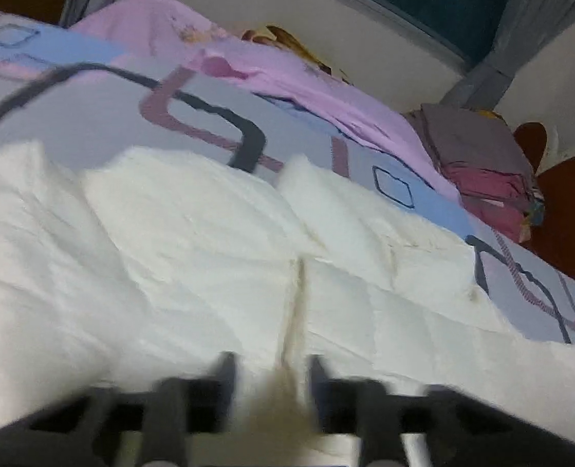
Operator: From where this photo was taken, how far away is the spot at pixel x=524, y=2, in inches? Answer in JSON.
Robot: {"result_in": 51.3}
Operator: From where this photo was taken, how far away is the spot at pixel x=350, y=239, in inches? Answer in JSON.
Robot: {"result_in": 12.4}
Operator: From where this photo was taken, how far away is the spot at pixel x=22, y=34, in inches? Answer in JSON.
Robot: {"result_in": 14.6}
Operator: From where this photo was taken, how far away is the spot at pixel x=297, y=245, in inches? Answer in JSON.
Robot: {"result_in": 11.4}
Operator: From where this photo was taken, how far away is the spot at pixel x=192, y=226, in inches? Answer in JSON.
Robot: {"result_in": 9.8}
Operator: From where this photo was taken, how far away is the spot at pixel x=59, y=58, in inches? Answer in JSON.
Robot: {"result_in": 14.5}
